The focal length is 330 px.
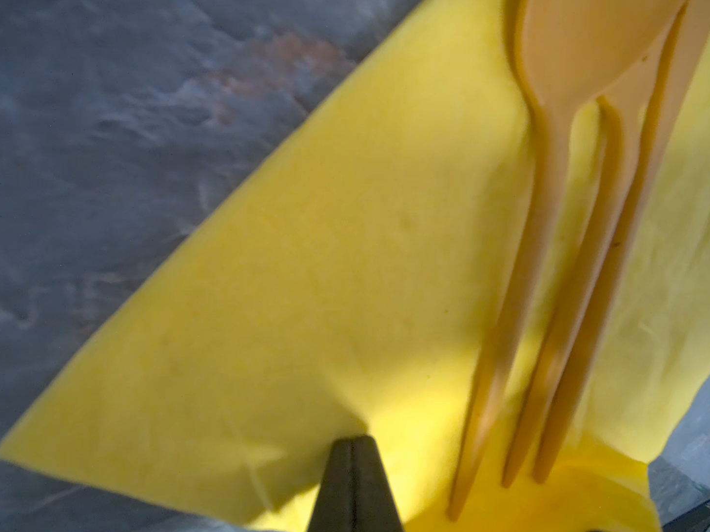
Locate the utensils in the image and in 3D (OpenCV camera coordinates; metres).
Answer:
[546, 369], at (0.068, 0.034, 0.118)

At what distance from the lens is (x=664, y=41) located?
90 mm

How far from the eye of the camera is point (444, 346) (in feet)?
0.315

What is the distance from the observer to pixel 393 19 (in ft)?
0.208

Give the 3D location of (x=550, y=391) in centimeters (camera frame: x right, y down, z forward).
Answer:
(7.1, 4.3, 12.1)

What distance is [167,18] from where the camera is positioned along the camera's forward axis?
0.051m

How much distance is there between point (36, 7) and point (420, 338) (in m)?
0.094

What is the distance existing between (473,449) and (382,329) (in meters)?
0.063

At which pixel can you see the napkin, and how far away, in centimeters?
[303,262], 7.1 centimeters

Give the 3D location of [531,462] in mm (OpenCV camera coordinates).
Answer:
(73, 76, 137)

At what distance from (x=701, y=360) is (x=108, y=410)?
25.6 cm

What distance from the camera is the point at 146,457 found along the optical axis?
0.236 feet

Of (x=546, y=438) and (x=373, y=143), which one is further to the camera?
(x=546, y=438)

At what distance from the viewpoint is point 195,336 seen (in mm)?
67

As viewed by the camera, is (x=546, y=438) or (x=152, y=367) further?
(x=546, y=438)

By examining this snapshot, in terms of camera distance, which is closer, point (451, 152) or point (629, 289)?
point (451, 152)

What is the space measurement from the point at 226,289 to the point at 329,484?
47 mm

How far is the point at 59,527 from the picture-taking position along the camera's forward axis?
7.0 cm

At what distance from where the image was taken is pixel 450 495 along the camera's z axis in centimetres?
12.4
